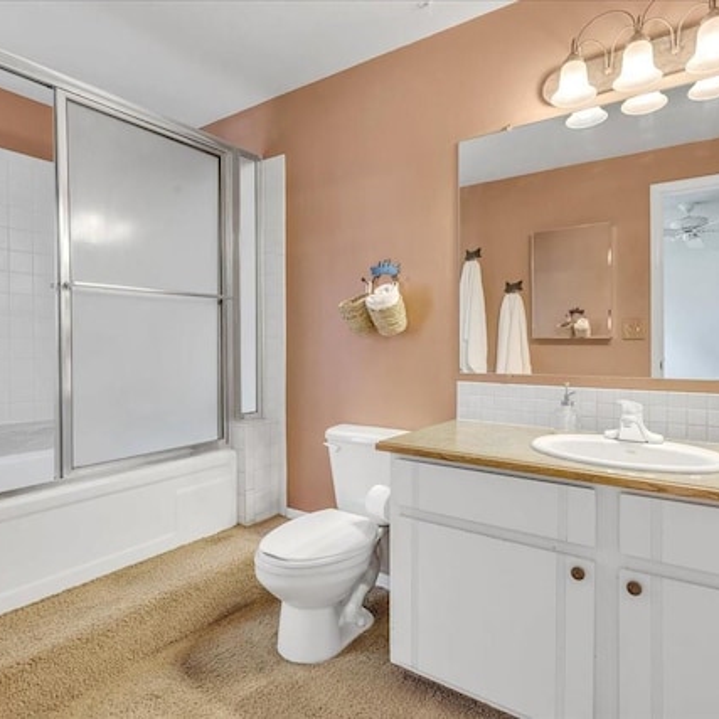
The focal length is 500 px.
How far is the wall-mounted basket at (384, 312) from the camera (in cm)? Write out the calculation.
Edges: (378, 285), (397, 335)
True size ≈ 23.6 cm
Size in the image = √((397 - 378)² + (335 - 285)²) = 53 px
Depth = focal length · true size / size in the image = 500 · 23.6 / 53 = 222.6 cm
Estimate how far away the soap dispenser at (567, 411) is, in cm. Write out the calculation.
Edges: (566, 383), (566, 433)
True size ≈ 17.8 cm
Size in the image = 433 - 383 = 50 px
Depth = focal length · true size / size in the image = 500 · 17.8 / 50 = 178.0 cm
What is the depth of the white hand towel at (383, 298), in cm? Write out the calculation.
Edges: (365, 303), (400, 291)
True size ≈ 15.9 cm
Size in the image = √((400 - 365)² + (303 - 291)²) = 37 px
Depth = focal length · true size / size in the image = 500 · 15.9 / 37 = 214.9 cm
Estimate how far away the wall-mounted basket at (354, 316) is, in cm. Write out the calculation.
Edges: (355, 295), (366, 334)
True size ≈ 18.2 cm
Size in the image = √((366 - 355)² + (334 - 295)²) = 41 px
Depth = focal length · true size / size in the image = 500 · 18.2 / 41 = 222.0 cm
